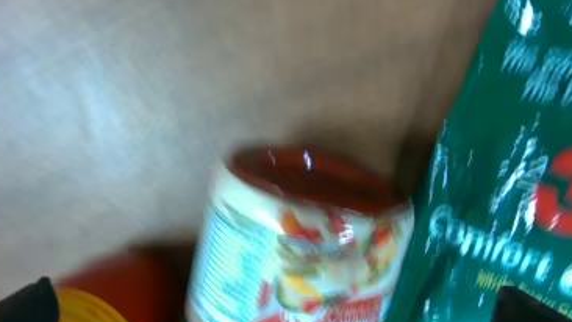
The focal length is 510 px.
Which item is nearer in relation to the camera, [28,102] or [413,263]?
[413,263]

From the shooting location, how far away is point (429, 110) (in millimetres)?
193

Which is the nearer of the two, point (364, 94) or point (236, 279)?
point (236, 279)

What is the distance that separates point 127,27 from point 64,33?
3.2 cm

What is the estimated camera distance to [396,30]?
18.9cm

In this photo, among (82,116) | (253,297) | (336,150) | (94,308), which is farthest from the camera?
(82,116)

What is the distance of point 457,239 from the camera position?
18.3cm

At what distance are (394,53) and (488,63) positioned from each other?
0.04 m

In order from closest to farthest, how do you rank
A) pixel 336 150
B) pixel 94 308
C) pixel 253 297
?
pixel 253 297 → pixel 94 308 → pixel 336 150

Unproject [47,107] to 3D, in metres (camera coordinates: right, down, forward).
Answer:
(-0.111, -0.025, 0.231)

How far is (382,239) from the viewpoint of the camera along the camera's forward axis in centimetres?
15.8

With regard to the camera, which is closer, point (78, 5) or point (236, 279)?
point (236, 279)

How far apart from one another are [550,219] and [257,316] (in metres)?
0.10

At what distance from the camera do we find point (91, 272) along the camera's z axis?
207 millimetres

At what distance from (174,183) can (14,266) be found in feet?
0.33

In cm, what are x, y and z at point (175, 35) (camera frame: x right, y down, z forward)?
(-4.7, -5.3, 21.0)

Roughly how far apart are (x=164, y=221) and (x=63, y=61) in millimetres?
86

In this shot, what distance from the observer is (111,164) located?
0.23m

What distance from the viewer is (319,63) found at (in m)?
0.20

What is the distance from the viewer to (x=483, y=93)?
0.17m

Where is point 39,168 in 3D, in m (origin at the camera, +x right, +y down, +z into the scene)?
(-0.117, 0.003, 0.238)

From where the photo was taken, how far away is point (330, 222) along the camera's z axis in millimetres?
150
